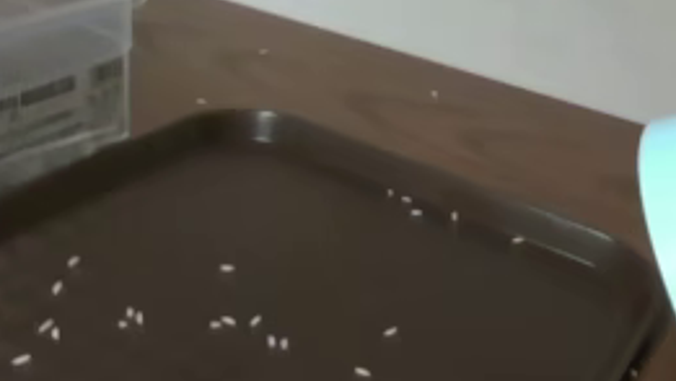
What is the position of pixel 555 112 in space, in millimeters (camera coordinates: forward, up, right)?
(611, 58, 163)

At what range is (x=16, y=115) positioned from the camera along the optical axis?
1.440ft

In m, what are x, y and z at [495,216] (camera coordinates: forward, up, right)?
(0.467, -0.015, 0.090)

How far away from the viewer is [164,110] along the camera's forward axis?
22.64 inches

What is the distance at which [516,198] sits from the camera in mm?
469

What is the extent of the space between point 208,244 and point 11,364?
0.352 feet

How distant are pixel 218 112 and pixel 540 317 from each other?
24.6 cm

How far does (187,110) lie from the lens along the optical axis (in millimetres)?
577

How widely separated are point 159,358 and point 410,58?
1.269 feet

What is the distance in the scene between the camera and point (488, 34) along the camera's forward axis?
645 millimetres

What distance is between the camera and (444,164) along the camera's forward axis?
1.745 feet

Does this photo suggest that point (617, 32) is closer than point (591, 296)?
No

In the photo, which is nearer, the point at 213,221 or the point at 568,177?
the point at 213,221

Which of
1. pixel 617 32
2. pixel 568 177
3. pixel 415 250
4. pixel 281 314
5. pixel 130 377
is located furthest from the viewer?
pixel 617 32

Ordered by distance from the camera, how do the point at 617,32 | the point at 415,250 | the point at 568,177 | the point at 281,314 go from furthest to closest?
the point at 617,32, the point at 568,177, the point at 415,250, the point at 281,314

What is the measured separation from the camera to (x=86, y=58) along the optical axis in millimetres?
459

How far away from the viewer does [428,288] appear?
410 millimetres

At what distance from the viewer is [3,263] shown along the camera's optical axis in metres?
0.419

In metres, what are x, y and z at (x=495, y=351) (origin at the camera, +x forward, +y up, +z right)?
(0.372, -0.072, 0.072)

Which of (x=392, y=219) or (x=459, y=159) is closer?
(x=392, y=219)

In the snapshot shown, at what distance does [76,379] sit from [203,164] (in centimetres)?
18.0

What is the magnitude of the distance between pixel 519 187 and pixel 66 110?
252 millimetres

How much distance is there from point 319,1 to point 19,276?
0.387 meters
